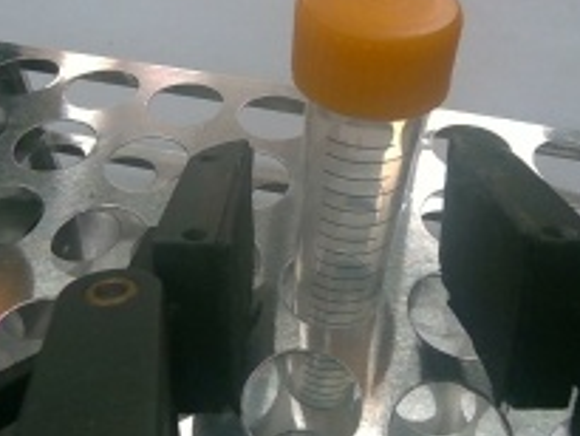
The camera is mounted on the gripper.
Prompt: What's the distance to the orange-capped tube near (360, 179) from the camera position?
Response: Depth: 81 millimeters.

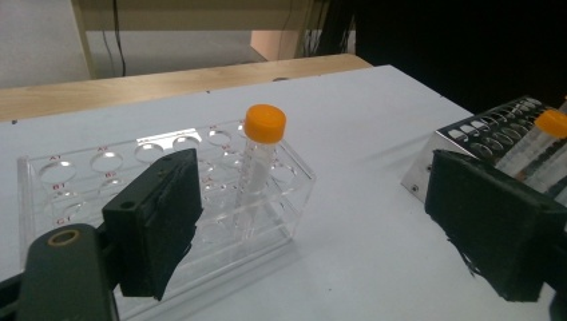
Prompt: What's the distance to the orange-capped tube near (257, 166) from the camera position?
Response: Depth: 162 millimeters.

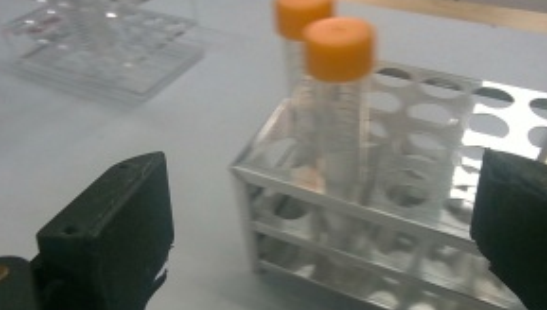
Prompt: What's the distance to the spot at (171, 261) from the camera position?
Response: Depth: 216 millimeters.

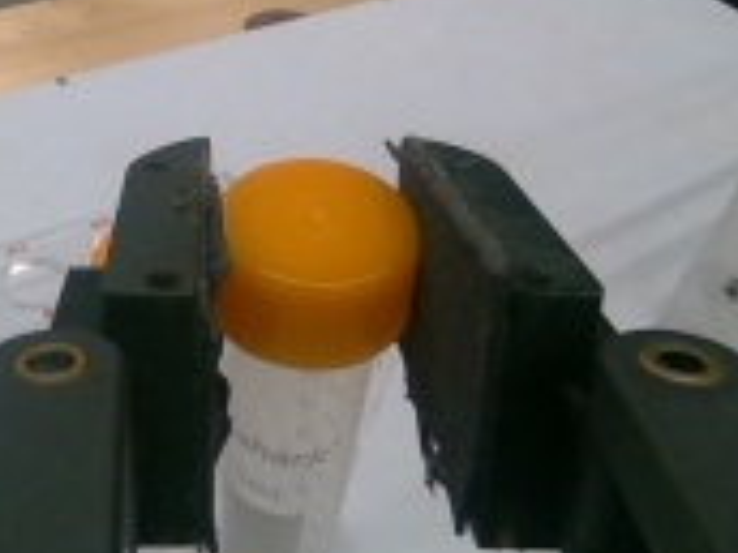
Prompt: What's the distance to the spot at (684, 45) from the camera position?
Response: Depth: 544 millimeters.

